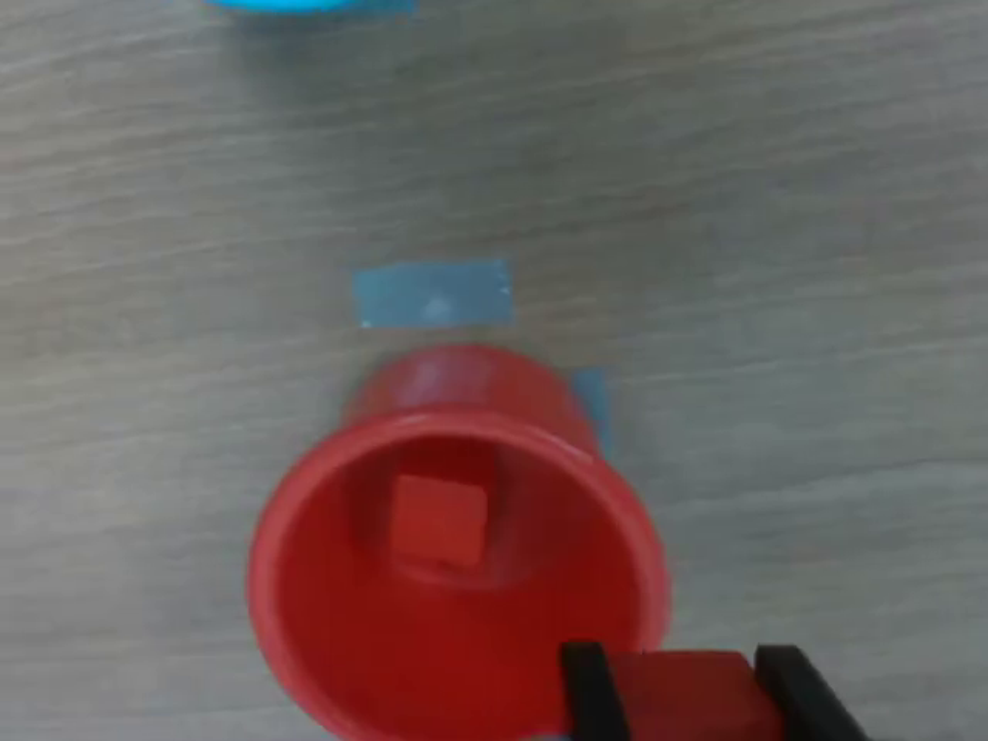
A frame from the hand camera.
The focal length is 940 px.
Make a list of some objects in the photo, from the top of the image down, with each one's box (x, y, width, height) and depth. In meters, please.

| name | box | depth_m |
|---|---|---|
| blue tape | [354, 259, 159, 68] | 0.266 |
| red cup | [249, 346, 421, 395] | 0.290 |
| blue tape | [570, 367, 43, 91] | 0.275 |

